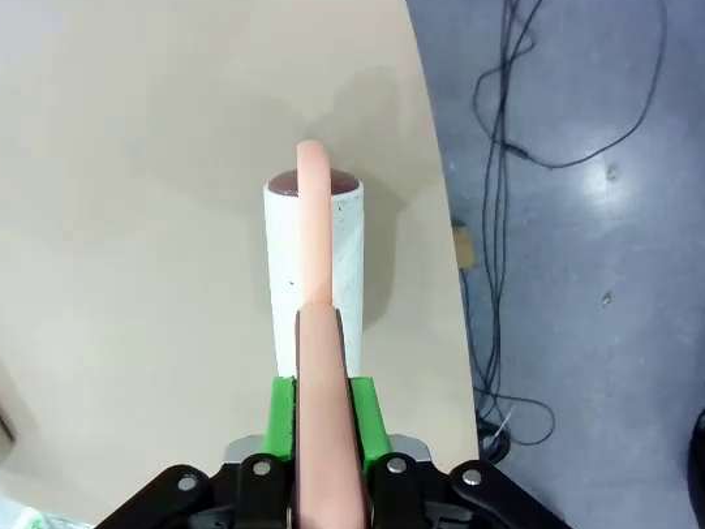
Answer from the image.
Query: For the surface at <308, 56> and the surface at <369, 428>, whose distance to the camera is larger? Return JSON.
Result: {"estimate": "surface at <308, 56>"}
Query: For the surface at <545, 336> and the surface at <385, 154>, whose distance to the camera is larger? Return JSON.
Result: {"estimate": "surface at <545, 336>"}
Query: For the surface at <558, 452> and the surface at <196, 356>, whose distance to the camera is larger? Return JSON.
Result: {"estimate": "surface at <558, 452>"}
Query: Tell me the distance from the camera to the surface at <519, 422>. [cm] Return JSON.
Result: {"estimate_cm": 144}
